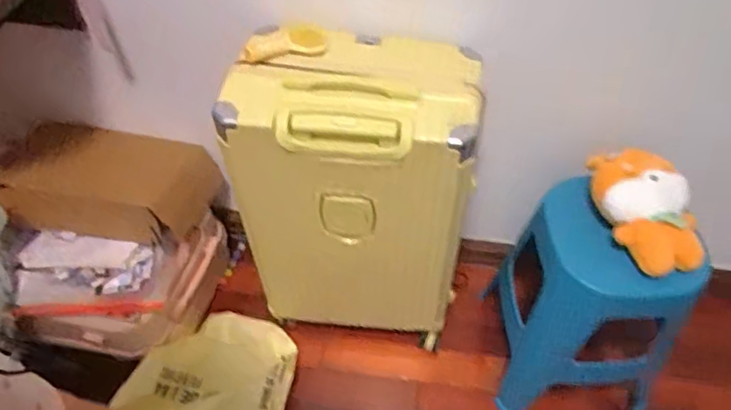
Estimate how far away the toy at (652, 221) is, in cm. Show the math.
Edges: (629, 148), (661, 276)
Physical size ≈ 23.5 cm
Size in pixels = √((661 − 629)² + (276 − 148)²) = 132 px
Focal length ≈ 540 px
Depth = focal length × physical size ÷ size in pixels = 540 × 23.5 ÷ 132 = 96.1 cm
